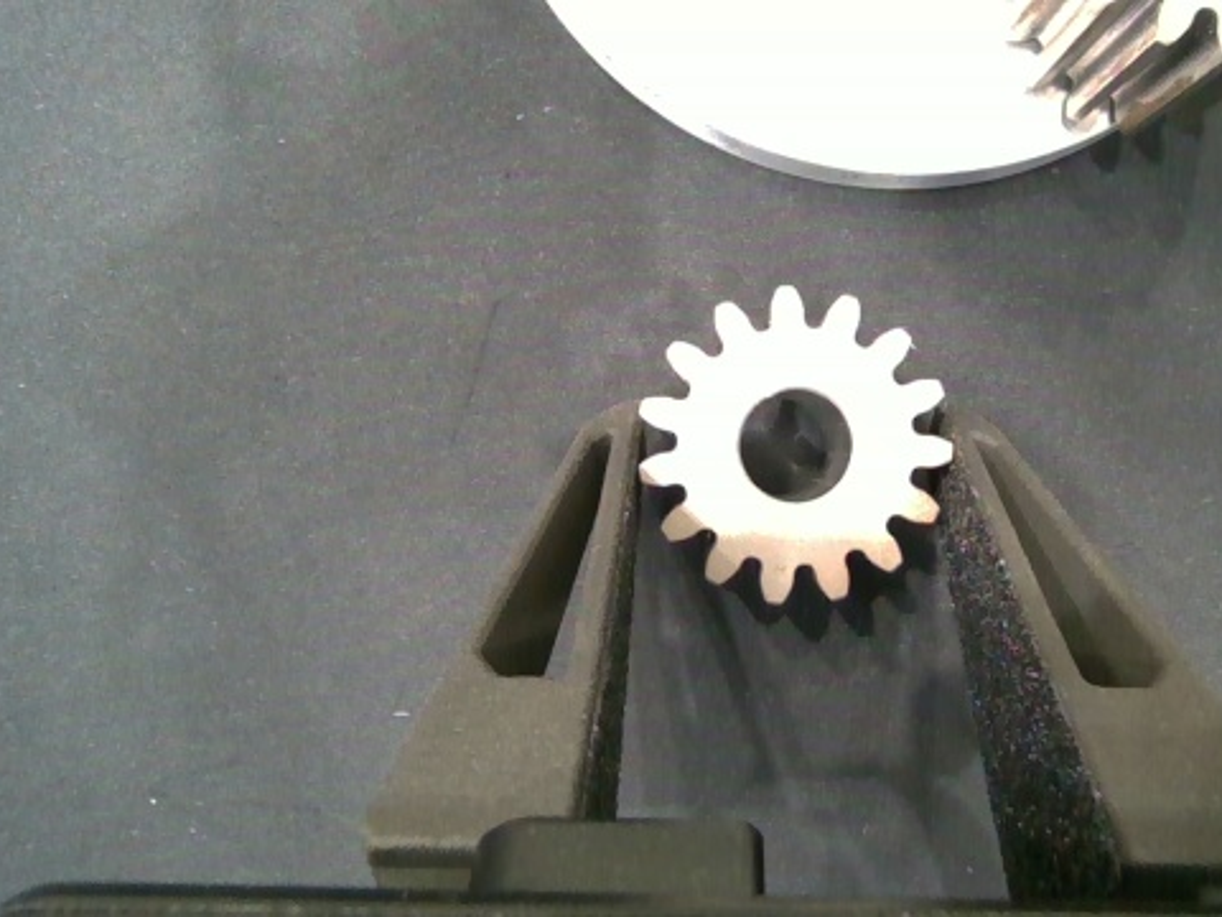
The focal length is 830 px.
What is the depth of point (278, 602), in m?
0.13
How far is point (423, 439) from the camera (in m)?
0.13
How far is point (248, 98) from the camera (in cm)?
13.3
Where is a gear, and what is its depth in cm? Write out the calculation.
Location: (798, 360)
Edge pixels: (795, 291), (795, 576)
Apparent size = 576 - 291 = 285 px
Real size ~ 4.0 cm
Distance from the camera = focal length * real size / apparent size = 830 * 4.0 / 285 = 11.6 cm
